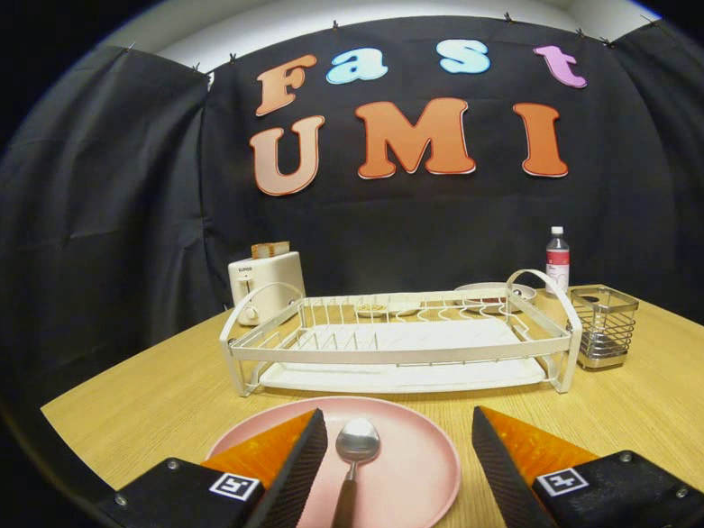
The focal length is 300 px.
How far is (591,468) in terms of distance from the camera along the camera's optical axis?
4.6cm

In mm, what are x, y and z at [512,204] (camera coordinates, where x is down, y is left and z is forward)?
(-209, -454, 750)

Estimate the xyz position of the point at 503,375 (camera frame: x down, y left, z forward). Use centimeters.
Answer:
(14.9, -17.7, 29.2)

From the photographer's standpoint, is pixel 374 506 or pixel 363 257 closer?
pixel 374 506

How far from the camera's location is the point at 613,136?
0.60 m

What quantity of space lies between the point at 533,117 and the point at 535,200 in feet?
1.07

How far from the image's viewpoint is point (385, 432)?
22.2 cm

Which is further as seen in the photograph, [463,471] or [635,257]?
[635,257]

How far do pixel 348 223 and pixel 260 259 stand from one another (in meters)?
0.32

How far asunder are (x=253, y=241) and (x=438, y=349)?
0.84 meters

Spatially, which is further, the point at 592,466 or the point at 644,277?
the point at 644,277

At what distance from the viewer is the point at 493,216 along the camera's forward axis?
76.9 centimetres

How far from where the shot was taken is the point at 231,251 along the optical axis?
990 millimetres

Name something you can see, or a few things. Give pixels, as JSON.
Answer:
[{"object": "pale wooden tabletop", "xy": [694, 389]}, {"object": "lit white wall", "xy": [370, 2]}]

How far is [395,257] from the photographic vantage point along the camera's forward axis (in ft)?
2.81

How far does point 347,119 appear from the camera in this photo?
32.79 inches

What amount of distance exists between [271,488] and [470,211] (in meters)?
0.84

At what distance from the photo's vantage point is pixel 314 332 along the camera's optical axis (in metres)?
0.51
